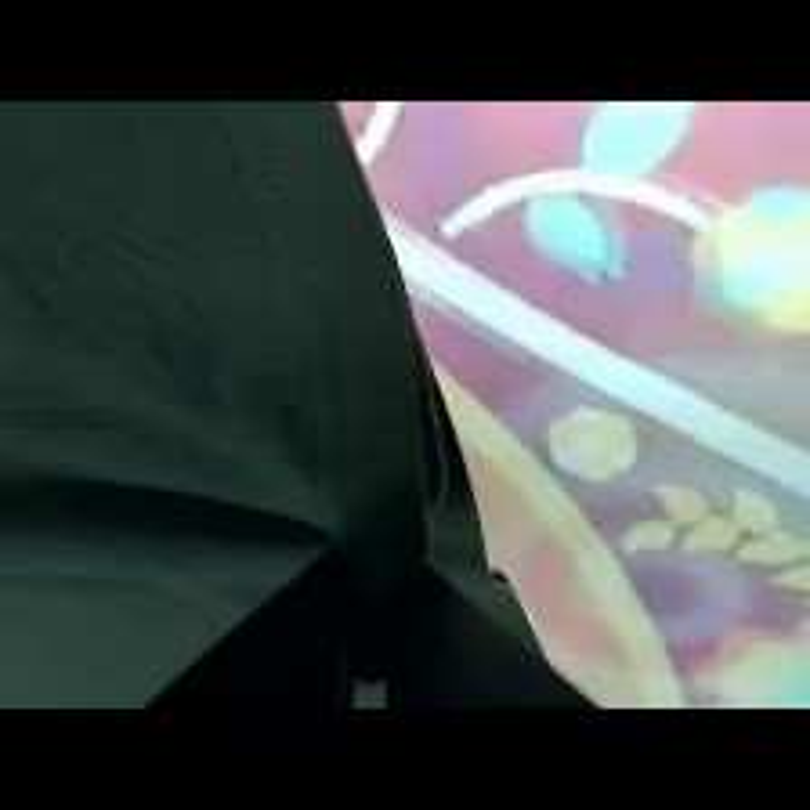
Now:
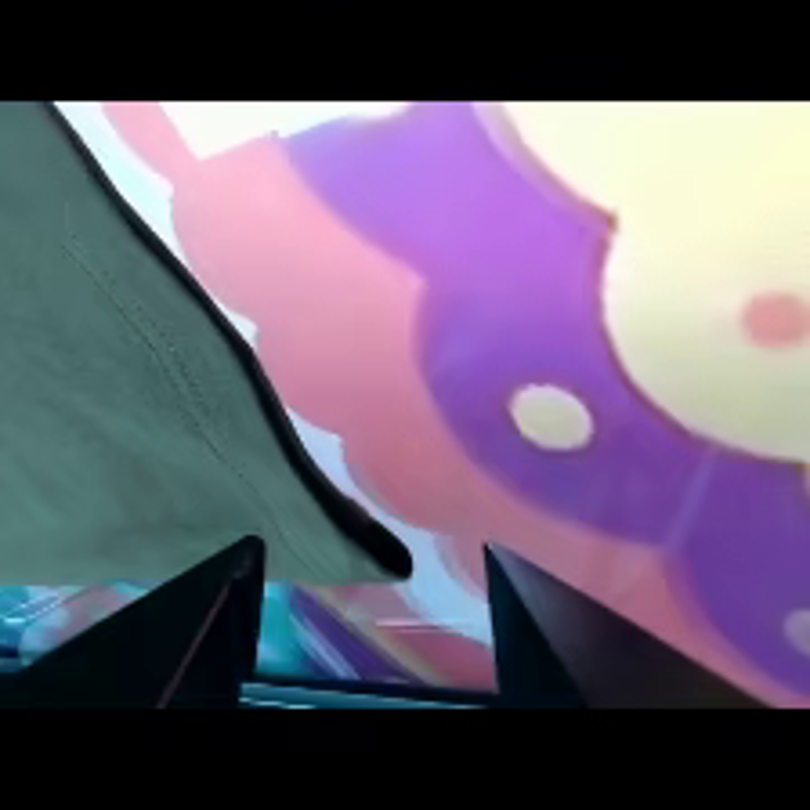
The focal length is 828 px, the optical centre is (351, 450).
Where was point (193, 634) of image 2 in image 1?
on the gripper
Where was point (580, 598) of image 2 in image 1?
on the gripper
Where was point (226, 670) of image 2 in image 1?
on the gripper
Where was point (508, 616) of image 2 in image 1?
on the gripper
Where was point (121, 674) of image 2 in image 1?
on the gripper
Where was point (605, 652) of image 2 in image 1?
on the gripper
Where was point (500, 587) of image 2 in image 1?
on the gripper
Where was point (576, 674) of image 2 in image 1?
on the gripper
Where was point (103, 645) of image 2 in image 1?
on the gripper
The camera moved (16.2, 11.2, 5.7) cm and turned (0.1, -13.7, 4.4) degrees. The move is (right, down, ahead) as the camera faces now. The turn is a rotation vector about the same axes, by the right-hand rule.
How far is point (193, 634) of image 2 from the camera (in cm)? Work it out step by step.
Same point in image 1: it moves with the camera, so can't triangulate
Depth by eye ≈ 12.1 cm
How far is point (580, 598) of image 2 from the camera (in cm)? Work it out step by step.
Same point in image 1: it moves with the camera, so can't triangulate
Depth by eye ≈ 13.4 cm
